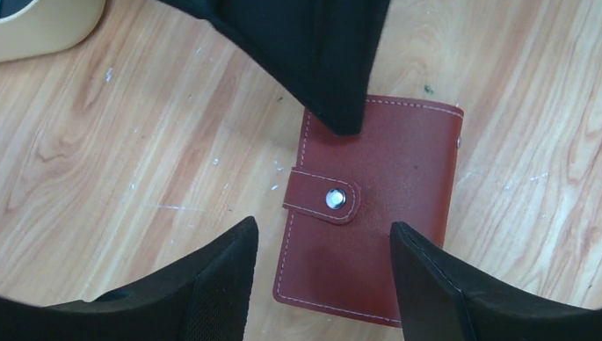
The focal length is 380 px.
3D dist the surface at <447, 58> to the surface at <32, 118>: 10.8 inches
foreground pick, the surface at <236, 37> vs the surface at <21, 181>: the surface at <236, 37>
the surface at <198, 148> camera depth: 9.1 inches
depth reading for the surface at <447, 58>: 7.9 inches
z offset the surface at <206, 59> from the surface at <445, 240>: 2.4 inches
the surface at <32, 118> depth estimate: 10.7 inches
Euclidean distance the surface at <21, 181> to the surface at <236, 37>: 8.6 inches
d(the surface at <198, 148>, the surface at <206, 59>): 2.3 inches
